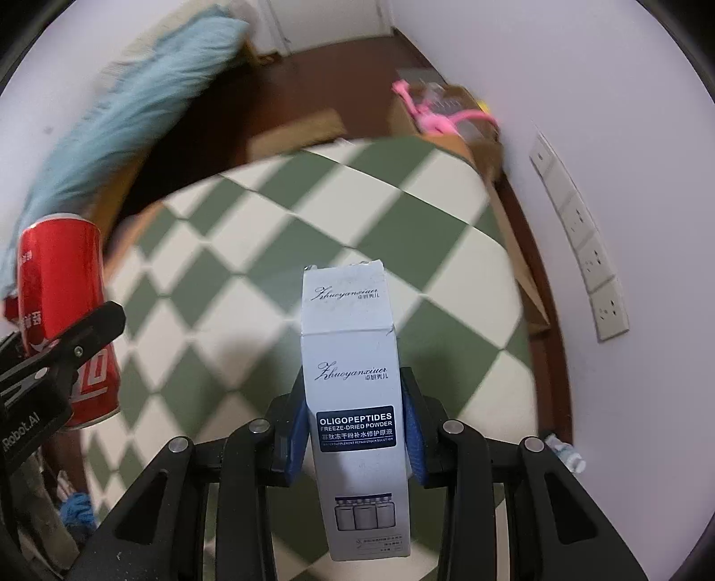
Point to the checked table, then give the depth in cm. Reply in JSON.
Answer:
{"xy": [268, 250], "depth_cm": 25.4}

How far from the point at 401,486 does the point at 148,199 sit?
158.6 cm

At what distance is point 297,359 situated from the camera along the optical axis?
0.214 metres

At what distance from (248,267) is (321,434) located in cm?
20.5

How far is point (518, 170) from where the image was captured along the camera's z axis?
1.858ft

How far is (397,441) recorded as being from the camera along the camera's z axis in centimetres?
8.8

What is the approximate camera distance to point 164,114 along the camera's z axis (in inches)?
23.65

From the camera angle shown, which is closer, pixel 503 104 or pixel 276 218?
pixel 276 218

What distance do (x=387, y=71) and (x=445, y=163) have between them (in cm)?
142.4

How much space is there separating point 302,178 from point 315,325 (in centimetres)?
23.5

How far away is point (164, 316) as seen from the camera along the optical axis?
0.841 ft

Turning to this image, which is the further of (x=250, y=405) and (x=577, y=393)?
(x=577, y=393)

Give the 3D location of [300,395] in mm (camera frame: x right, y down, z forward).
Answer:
(-20, 33, 95)

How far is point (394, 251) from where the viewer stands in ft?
0.753

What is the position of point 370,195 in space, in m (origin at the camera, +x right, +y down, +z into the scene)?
(0.014, -0.104, 0.255)

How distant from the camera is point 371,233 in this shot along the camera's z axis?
0.240 m

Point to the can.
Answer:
[63, 295]

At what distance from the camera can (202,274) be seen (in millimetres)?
262

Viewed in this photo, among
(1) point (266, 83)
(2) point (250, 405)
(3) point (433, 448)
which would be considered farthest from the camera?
(1) point (266, 83)
